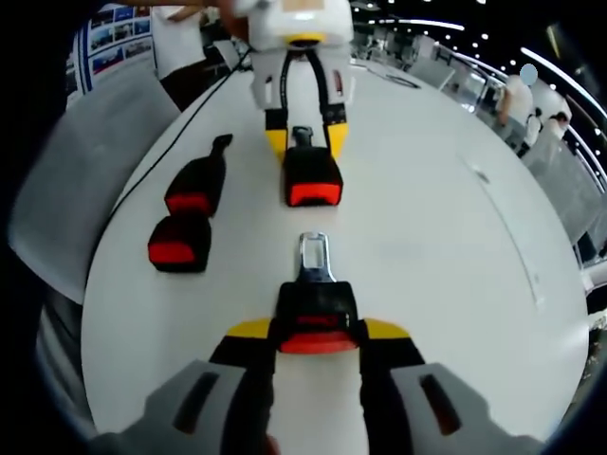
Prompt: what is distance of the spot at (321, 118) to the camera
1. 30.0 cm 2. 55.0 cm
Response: 1

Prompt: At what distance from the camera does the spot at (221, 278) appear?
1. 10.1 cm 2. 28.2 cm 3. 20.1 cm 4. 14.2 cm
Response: 4

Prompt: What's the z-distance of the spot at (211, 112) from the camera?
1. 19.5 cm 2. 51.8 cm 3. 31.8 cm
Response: 3

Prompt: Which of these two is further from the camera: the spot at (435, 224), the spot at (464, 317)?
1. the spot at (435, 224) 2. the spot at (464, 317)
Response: 1

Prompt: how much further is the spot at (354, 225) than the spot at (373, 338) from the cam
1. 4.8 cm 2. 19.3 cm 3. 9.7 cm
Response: 3

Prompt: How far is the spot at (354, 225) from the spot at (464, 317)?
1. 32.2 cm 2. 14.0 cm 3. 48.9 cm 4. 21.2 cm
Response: 2

